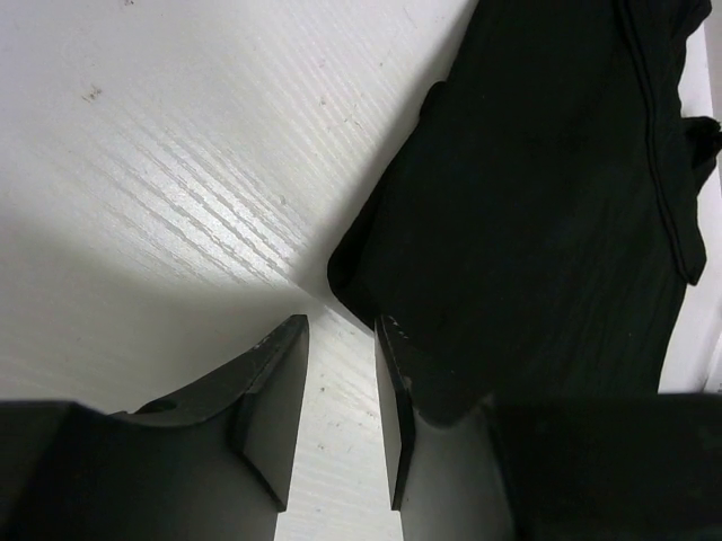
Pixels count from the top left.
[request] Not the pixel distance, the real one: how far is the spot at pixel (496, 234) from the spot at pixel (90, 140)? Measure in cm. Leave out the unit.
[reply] 17.2
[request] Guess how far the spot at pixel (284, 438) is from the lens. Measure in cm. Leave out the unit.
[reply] 11.5
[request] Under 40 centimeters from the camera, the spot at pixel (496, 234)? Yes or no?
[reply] Yes.
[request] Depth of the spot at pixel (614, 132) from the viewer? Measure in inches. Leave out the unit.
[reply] 10.7
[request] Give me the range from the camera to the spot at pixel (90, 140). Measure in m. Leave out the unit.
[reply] 0.105
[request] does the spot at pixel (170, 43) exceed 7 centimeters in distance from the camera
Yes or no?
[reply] Yes.
